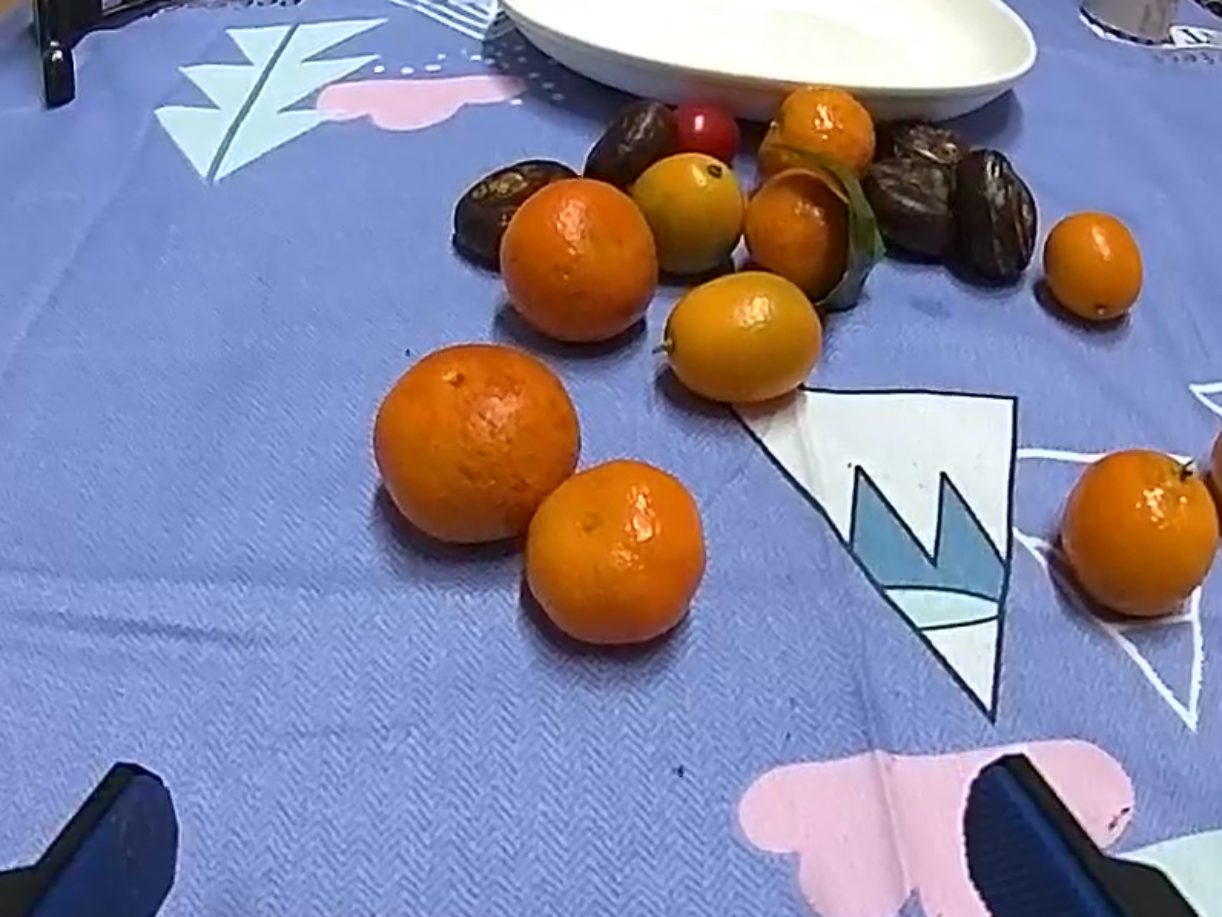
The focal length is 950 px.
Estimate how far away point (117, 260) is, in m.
0.30
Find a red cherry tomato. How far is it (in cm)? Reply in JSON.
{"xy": [705, 131], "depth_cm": 30.9}
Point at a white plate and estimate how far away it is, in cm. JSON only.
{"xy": [662, 5], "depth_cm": 43.5}
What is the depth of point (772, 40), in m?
0.41
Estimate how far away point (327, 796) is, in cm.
17.8
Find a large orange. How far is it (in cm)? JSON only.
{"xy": [475, 429], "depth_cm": 19.8}
